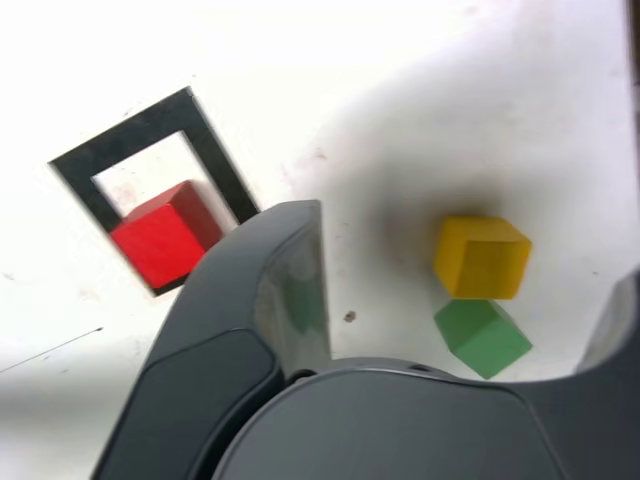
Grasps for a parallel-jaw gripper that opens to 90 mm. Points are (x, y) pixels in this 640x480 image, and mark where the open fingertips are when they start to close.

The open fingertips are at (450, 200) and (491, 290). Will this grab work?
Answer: No

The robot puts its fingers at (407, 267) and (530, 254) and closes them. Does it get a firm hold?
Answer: Yes

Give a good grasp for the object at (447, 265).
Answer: [[436, 288], [462, 200]]

